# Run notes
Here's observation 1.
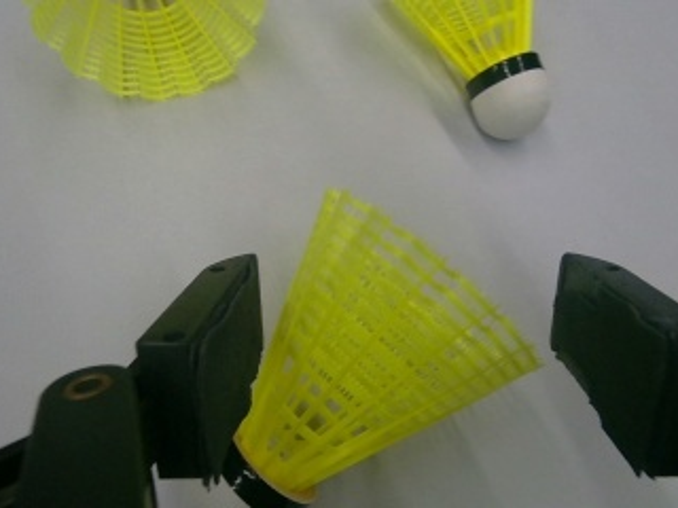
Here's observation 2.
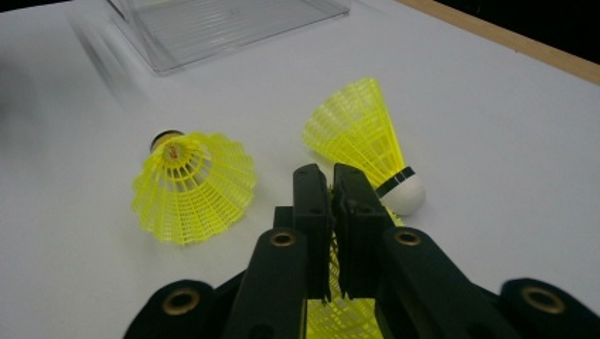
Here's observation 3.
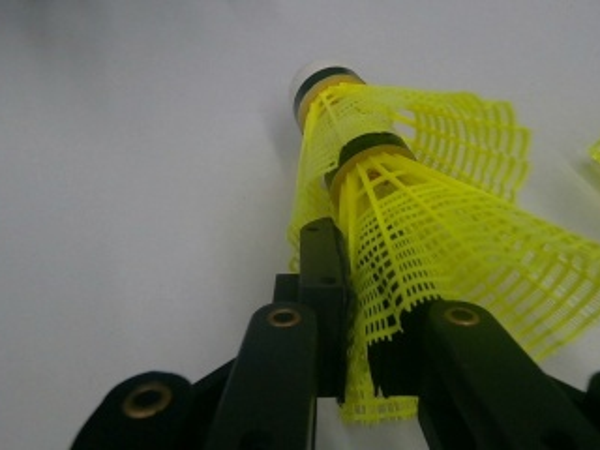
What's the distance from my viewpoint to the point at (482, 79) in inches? 6.8
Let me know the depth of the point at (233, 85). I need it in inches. 6.5
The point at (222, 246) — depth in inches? 5.1
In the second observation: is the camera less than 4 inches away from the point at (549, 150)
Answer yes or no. No
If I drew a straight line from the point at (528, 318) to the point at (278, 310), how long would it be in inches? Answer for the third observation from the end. 3.1
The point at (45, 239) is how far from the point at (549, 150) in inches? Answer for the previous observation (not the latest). 13.7
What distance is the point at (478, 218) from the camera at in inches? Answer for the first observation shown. 6.1
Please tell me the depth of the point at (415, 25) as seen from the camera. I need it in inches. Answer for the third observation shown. 7.5
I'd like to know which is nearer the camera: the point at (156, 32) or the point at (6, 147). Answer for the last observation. point at (6, 147)
